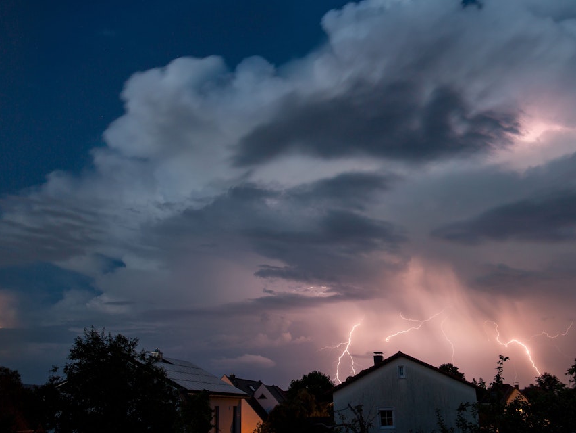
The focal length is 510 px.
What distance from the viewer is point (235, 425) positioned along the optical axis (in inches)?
1439

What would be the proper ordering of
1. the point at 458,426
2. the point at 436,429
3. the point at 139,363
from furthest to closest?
the point at 436,429, the point at 139,363, the point at 458,426

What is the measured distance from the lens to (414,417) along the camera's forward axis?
3449cm

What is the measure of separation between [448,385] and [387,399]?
4.43 metres

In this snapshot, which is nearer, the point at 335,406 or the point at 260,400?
the point at 335,406

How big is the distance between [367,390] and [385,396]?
136 centimetres

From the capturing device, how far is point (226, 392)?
3568 cm

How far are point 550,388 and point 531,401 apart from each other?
1.66 feet

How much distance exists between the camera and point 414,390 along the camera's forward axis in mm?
35189

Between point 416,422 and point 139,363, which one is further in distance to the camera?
point 416,422

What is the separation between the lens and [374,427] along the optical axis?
111 feet

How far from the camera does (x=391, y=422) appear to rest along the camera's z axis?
3471cm

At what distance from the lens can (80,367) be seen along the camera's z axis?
15467 mm

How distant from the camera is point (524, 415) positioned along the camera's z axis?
33.6ft

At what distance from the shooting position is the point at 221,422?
34037 mm

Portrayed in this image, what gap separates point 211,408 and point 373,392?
1179 centimetres

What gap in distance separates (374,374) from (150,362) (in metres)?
23.7

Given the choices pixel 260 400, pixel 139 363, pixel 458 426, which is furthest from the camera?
pixel 260 400

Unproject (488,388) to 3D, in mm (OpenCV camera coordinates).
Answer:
(4570, 3899, 11237)

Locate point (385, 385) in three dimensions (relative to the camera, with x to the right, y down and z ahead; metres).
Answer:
(7.01, 12.02, 35.69)

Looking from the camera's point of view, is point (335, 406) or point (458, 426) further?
point (335, 406)

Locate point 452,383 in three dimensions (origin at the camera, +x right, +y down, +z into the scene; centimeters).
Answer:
(1170, 1181, 3532)

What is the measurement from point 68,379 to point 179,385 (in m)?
15.8
